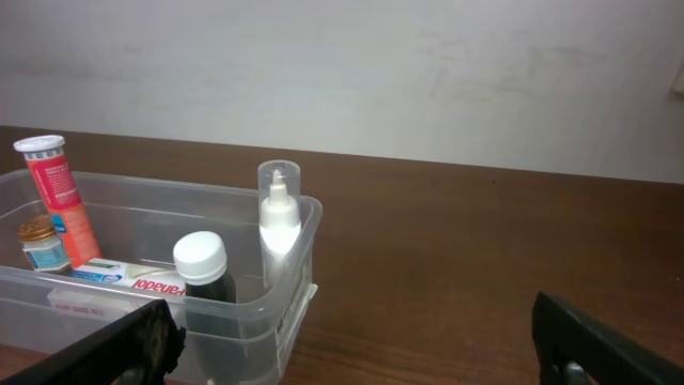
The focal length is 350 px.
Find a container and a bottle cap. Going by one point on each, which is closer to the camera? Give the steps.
Container: pixel (145, 212), depth ≈ 34.2 cm
Bottle cap: pixel (200, 258), depth ≈ 20.9 cm
Compare the depths: 20.9 < 34.2
Closer: bottle cap
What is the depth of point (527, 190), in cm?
53.0
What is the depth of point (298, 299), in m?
0.278
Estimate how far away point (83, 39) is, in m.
0.642
